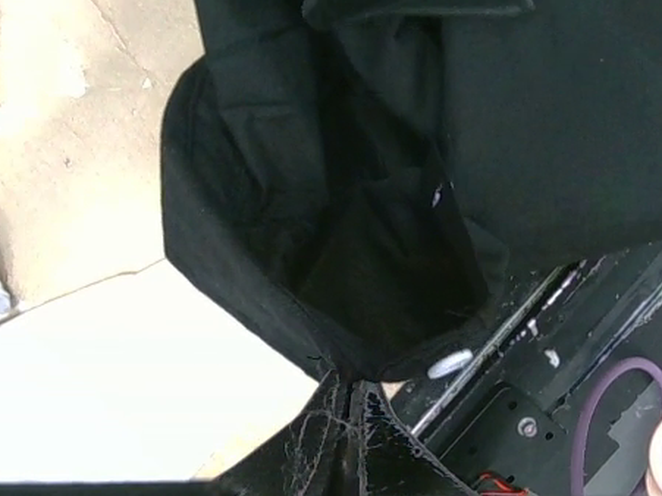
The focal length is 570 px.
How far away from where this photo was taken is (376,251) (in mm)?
213

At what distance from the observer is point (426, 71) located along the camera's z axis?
0.714 feet

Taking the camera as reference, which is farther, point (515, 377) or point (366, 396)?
point (515, 377)

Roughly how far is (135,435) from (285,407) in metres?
0.09

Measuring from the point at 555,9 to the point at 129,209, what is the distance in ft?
0.72

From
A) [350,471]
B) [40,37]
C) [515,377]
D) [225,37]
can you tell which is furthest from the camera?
[515,377]

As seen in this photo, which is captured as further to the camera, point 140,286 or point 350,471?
point 140,286

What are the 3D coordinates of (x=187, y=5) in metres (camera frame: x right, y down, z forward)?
(-0.069, -0.117, 0.292)

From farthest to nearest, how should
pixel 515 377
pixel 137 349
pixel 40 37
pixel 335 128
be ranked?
1. pixel 515 377
2. pixel 137 349
3. pixel 40 37
4. pixel 335 128

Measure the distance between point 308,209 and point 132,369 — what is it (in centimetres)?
15.7

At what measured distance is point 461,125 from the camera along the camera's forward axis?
21.1cm

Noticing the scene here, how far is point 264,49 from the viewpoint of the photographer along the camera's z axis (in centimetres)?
21.4

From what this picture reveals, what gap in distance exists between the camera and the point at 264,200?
0.728 feet

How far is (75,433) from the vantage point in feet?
1.04

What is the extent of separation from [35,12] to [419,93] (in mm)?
186

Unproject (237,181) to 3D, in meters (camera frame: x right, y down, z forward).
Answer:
(-0.034, -0.024, 0.216)

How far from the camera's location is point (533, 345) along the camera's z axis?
0.36 meters

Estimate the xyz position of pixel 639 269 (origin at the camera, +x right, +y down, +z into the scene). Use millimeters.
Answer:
(206, 14, 364)

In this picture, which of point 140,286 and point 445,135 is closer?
point 445,135

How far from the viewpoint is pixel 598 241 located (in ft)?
0.75

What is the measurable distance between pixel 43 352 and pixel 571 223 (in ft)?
0.88

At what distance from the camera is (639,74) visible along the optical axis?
20.9cm

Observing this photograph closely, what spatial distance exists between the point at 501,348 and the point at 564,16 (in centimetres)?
22.0
